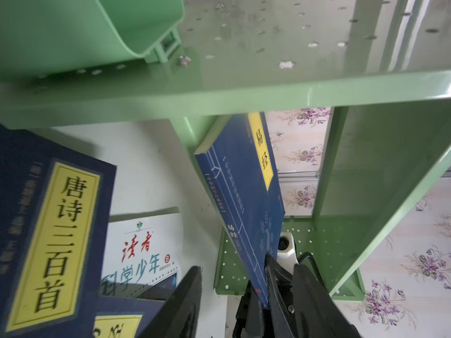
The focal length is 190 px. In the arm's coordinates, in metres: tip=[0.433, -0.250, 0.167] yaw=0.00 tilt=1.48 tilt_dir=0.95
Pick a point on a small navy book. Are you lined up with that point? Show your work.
Small navy book: at (233, 154)
Where the gripper would land, going straight down: (35, 277)
Error right in the image ~ 0.015 m
Error up in the image ~ 0.076 m
Image right, in the arm's axes = (cos(yaw), sin(yaw)) = (cos(0.00), sin(0.00)) = (1.000, 0.000)
Image up, in the arm's axes = (-sin(yaw), cos(yaw)) = (0.000, 1.000)
Move = error right * image right + error up * image up = 0.015 * (1.000, 0.000) + 0.076 * (0.000, 1.000) = (0.015, 0.076) m
Target = tip + move = (0.433, -0.250) + (0.015, 0.076) = (0.448, -0.174) m
Length of the move = sqrt(0.015**2 + 0.076**2) = 0.077 m
Lined up (within 0.02 m)? 0.077 >= 0.02, so no
